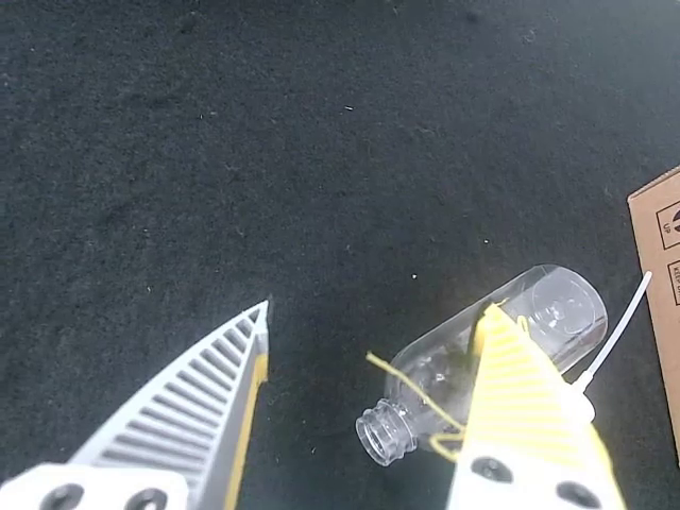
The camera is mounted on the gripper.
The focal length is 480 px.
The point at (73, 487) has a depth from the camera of 7 cm.
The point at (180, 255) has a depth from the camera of 19 cm.
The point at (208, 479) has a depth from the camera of 8 cm.
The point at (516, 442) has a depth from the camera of 9 cm.
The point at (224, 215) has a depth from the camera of 20 cm.
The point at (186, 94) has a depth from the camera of 22 cm.
